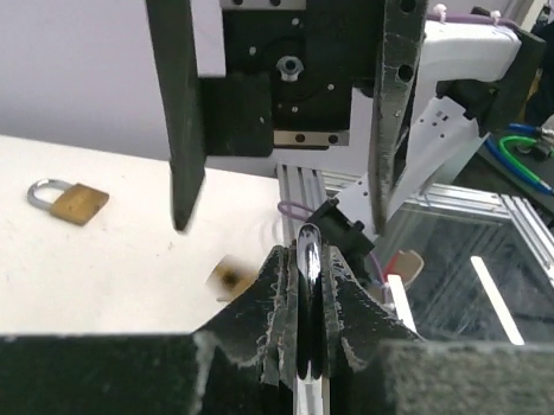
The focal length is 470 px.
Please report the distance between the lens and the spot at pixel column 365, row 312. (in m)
0.090
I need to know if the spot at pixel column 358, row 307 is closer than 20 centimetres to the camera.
yes
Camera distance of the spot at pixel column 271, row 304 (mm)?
98
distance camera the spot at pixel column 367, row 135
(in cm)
87.1
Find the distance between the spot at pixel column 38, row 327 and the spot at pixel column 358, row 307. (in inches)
21.1
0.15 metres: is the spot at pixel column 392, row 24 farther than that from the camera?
yes
